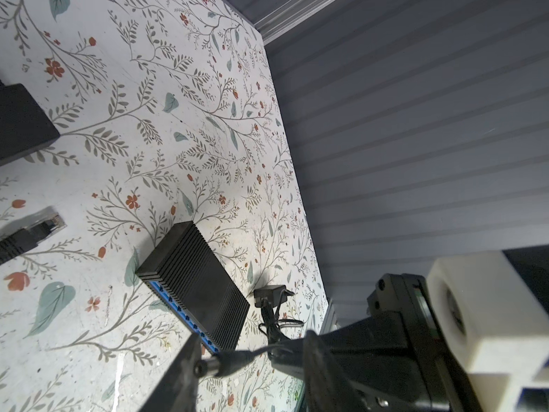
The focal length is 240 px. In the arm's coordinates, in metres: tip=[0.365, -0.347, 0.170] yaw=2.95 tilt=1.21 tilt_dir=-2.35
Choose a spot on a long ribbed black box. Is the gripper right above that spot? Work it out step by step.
Long ribbed black box: pixel (183, 273)
Where the gripper would land: (74, 337)
Error right in the picture ≈ 0.070 m
Error up in the picture ≈ 0.050 m
Picture right, in the arm's axes = (cos(yaw), sin(yaw)) = (cos(2.95), sin(2.95)) = (-0.982, 0.190)
Picture up, in the arm's axes = (-sin(yaw), cos(yaw)) = (-0.190, -0.982)
Move = error right · picture right + error up · picture up = 0.070 · (-0.982, 0.190) + 0.050 · (-0.190, -0.982) = (-0.078, -0.036) m
Goal = tip + move = (0.365, -0.347) + (-0.078, -0.036) = (0.287, -0.383) m
Distance to move = √((-0.078)² + (-0.036)²) = 0.086 m
Lined up (within 0.02 m)? 0.086 ≥ 0.02, so no
